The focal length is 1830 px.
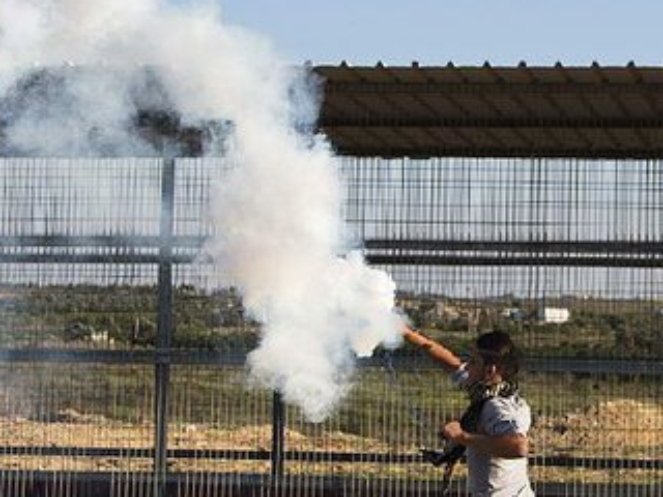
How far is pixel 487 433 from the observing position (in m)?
7.27

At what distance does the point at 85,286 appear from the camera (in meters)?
13.1

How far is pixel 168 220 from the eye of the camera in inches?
506

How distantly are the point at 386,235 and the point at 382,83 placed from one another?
3.79ft

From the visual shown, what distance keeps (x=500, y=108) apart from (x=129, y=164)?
2619 millimetres

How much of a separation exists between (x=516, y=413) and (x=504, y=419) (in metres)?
0.09

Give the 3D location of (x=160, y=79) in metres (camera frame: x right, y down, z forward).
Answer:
(-1.06, -1.05, 11.55)

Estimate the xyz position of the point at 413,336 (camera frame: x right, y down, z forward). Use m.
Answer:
(0.37, 0.40, 8.23)

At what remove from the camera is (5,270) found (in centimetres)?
1305

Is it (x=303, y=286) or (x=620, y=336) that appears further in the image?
(x=620, y=336)

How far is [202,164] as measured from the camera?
1269cm

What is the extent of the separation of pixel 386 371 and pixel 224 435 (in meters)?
2.04

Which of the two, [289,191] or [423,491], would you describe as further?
[423,491]

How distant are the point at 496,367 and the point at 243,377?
227 inches

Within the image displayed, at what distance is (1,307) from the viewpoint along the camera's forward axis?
13.1 metres

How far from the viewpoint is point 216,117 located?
38.0 feet

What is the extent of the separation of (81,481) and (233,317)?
168 cm

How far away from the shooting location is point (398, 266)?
42.0 feet

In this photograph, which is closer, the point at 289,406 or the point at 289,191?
the point at 289,191

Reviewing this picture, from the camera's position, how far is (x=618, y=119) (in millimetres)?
13070

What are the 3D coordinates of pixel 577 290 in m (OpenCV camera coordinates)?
(1.71, 0.30, 12.73)
